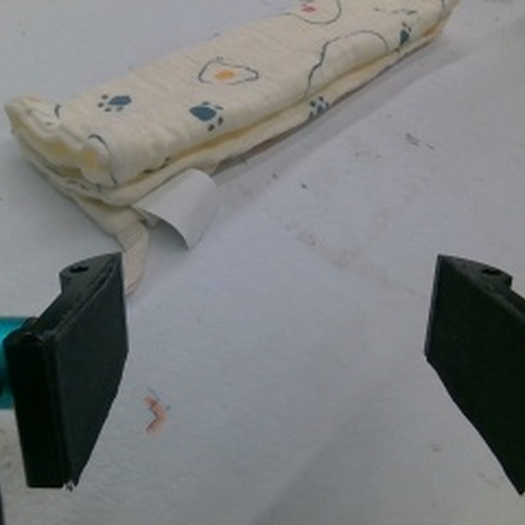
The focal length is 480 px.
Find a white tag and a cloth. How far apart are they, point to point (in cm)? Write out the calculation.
White tag: at (182, 202), depth ≈ 18.9 cm
Cloth: at (182, 114), depth ≈ 18.9 cm
Offset in the image plane ≈ 3.5 cm
Depth offset = 18.9 - 18.9 = 0.0 cm
Distance = √(offset in the image plane² + depth offset²) = √(3.5² + 0.0²) = 3.5 cm
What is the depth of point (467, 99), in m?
0.281
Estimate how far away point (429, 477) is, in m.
0.142
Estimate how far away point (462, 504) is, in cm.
13.8
